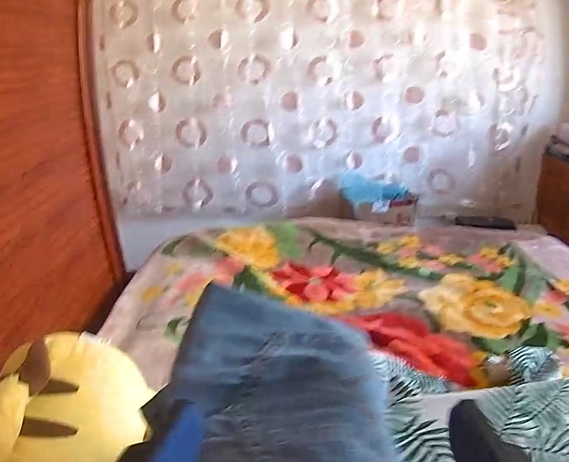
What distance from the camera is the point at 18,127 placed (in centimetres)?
66.7

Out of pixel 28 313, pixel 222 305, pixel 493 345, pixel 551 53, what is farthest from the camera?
pixel 551 53

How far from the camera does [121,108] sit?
1.841 m

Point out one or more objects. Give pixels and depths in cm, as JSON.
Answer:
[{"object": "yellow plush", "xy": [56, 427], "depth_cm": 39.4}]

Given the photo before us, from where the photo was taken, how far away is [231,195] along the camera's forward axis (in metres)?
2.019

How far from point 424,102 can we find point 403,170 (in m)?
0.372

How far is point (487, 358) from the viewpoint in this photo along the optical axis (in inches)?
29.60

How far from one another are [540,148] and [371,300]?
64.16 inches

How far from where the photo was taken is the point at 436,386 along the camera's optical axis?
672mm

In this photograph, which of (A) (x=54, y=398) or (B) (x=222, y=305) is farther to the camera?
(A) (x=54, y=398)

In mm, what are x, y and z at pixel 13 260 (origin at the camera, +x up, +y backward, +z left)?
(-30, -646, 521)

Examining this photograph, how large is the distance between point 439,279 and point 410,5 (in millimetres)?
1385

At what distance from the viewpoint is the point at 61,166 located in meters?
0.848

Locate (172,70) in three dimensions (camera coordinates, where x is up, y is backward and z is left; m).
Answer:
(0.788, -1.781, 0.544)

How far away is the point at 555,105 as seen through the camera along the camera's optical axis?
1.796 metres

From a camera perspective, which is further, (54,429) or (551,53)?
(551,53)

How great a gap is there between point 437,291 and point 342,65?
123.3 centimetres

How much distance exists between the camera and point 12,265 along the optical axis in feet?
2.091
